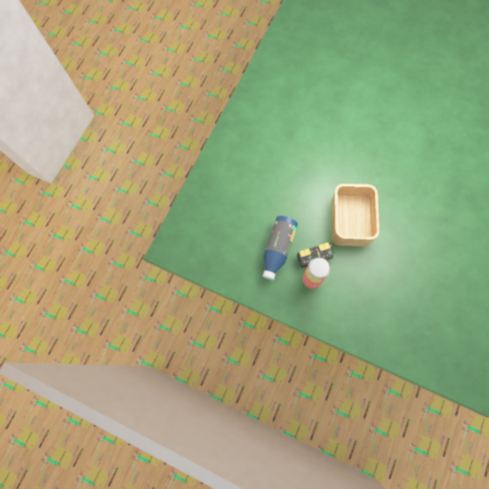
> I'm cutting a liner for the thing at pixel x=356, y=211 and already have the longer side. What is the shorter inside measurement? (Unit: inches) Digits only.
4.0
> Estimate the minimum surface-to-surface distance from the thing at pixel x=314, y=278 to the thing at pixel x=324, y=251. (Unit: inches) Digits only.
0.4
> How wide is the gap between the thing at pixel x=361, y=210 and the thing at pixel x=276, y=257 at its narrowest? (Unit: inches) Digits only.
3.7
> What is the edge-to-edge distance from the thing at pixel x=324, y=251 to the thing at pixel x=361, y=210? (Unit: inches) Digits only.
0.7
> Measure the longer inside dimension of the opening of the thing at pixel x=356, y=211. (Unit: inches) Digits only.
5.6
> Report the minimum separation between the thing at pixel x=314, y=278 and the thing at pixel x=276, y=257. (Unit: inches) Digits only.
2.2
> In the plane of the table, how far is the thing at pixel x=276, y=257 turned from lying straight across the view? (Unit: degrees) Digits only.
71
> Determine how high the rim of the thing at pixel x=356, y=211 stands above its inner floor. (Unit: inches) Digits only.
2.4
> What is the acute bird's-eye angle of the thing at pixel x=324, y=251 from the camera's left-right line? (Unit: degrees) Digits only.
17
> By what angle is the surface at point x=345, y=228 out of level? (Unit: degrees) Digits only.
0
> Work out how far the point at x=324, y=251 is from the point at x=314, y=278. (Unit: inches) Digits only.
5.3
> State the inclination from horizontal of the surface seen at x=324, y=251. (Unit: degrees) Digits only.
0
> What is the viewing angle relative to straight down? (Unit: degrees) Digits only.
17
